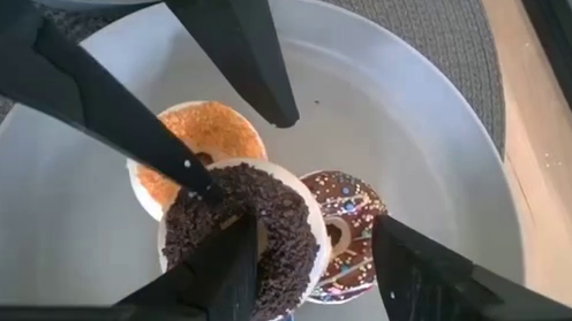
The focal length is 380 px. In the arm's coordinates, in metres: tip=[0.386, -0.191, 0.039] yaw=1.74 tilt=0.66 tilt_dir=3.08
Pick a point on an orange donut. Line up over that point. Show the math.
Orange donut: pixel (196, 134)
Going straight down, the gripper lands at: (312, 241)
Offset right in the image ≈ -0.036 m
Offset up in the image ≈ 0.035 m
Image right, in the arm's axes = (cos(yaw), sin(yaw)) = (cos(1.74), sin(1.74)) = (-0.168, 0.986)
Image up, in the arm's axes = (-sin(yaw), cos(yaw)) = (-0.986, -0.168)
Move = offset right · image right + offset up · image up = -0.036 · (-0.168, 0.986) + 0.035 · (-0.986, -0.168) = (-0.028, -0.041) m
New position = tip + move = (0.386, -0.191) + (-0.028, -0.041) = (0.358, -0.232) m
Distance to move = √((-0.028)² + (-0.041)²) = 0.050 m
Lined up to begin with (within 0.02 m)? 0.050 ≥ 0.02, so no
